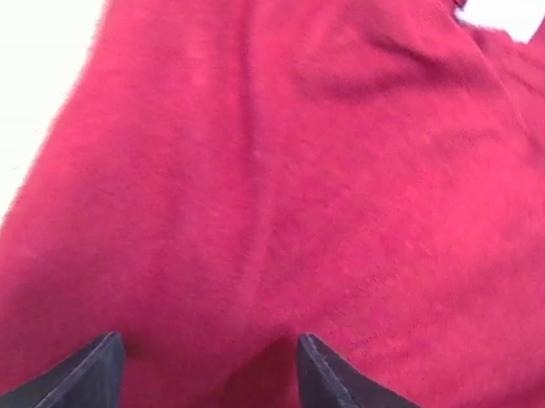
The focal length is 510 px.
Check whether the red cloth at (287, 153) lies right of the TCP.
yep
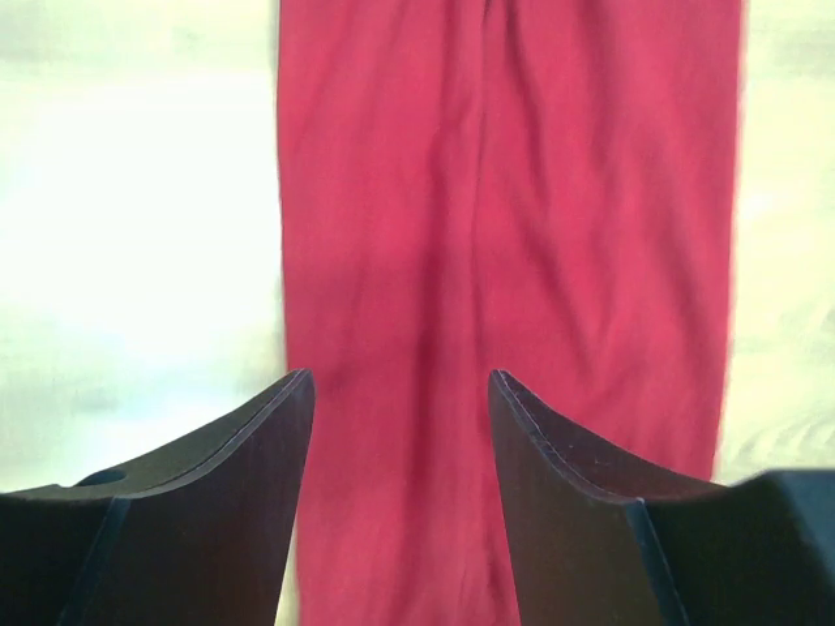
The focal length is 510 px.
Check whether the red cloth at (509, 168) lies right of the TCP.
yep
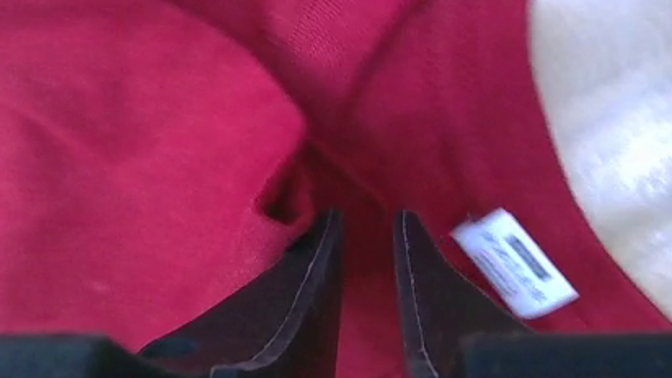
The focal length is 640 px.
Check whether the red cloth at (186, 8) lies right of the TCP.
nope
